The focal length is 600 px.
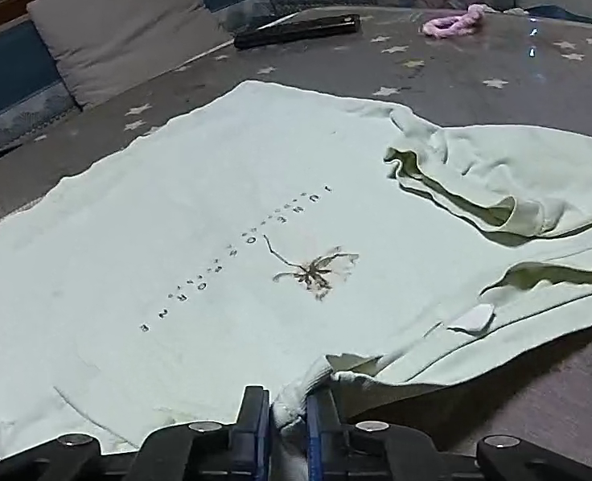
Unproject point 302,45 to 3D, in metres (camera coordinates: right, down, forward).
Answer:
(0.008, -0.235, 0.698)

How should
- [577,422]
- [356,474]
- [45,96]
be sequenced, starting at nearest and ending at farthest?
[356,474] < [577,422] < [45,96]

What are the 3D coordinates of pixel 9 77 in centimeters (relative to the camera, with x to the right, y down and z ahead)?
(-94.6, -54.4, 177.3)

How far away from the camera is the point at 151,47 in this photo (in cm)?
188.1

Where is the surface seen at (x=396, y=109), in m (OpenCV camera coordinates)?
(0.074, -0.096, 0.430)

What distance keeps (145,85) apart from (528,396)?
617 mm

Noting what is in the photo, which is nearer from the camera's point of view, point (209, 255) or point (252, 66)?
point (209, 255)

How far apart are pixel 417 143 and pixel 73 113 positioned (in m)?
1.762

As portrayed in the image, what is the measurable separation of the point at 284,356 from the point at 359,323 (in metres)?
0.038

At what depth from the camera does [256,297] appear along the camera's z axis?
0.303m

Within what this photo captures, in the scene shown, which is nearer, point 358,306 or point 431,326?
point 431,326

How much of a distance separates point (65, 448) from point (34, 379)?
21.7 cm

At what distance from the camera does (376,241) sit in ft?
1.038

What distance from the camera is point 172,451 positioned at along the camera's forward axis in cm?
9.7

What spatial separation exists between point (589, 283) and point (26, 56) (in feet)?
6.435

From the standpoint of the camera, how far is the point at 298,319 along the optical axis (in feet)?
0.924

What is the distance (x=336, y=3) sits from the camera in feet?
6.550

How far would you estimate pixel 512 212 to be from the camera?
29.6 cm

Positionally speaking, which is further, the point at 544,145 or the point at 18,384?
the point at 544,145

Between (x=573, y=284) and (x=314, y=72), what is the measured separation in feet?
1.333

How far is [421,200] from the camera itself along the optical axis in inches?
13.22

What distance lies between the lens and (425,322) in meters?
0.249

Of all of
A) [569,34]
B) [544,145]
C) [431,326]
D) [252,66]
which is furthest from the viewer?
[252,66]
